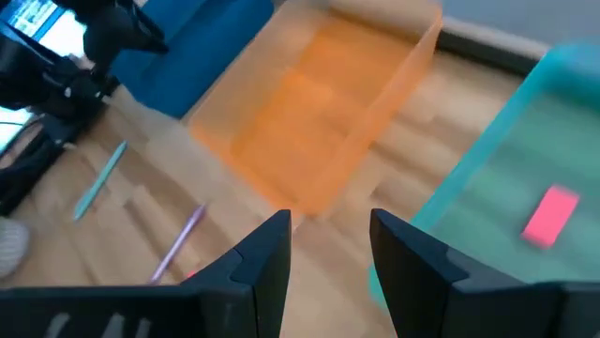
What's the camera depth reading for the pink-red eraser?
0.253m
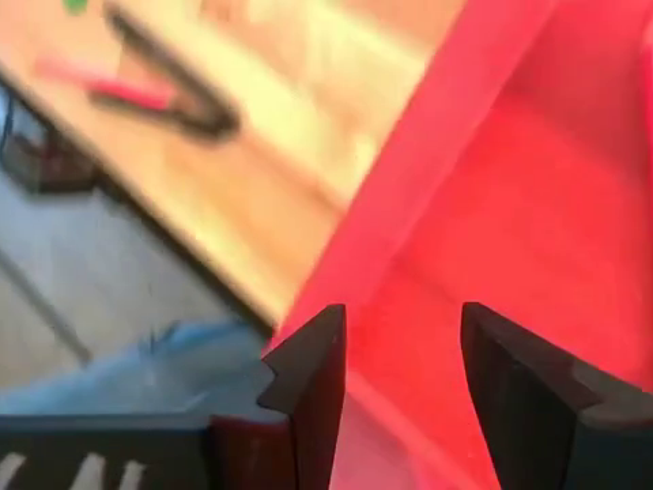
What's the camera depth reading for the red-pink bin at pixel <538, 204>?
0.207m
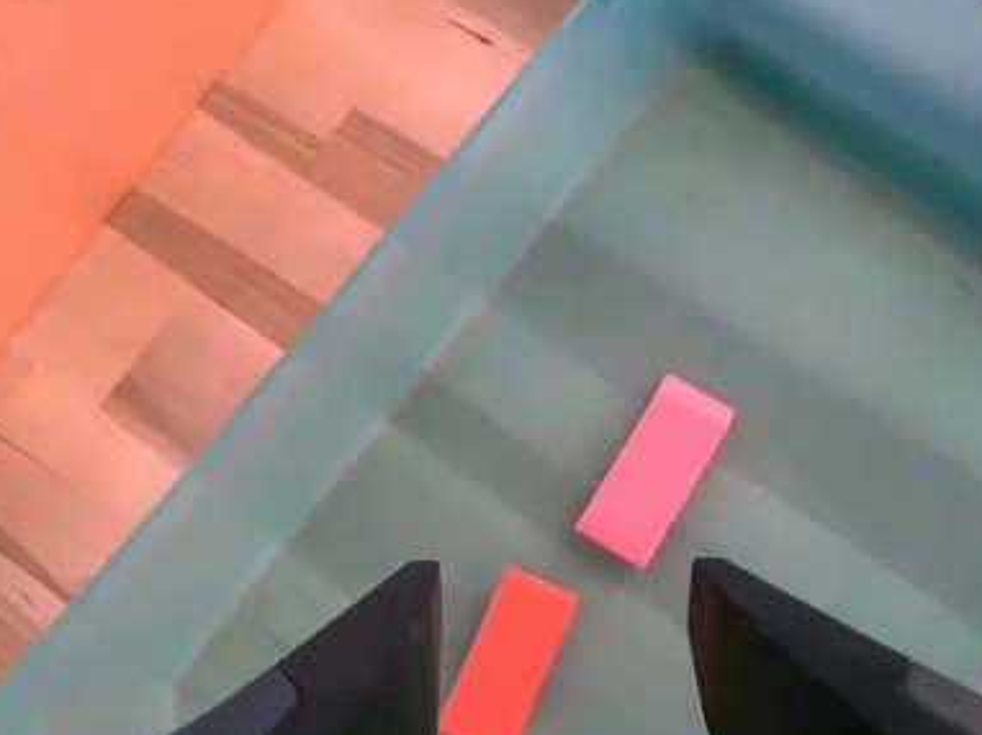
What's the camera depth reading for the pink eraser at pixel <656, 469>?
0.219m
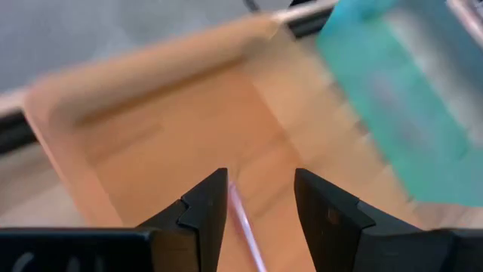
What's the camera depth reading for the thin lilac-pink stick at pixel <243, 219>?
0.212m
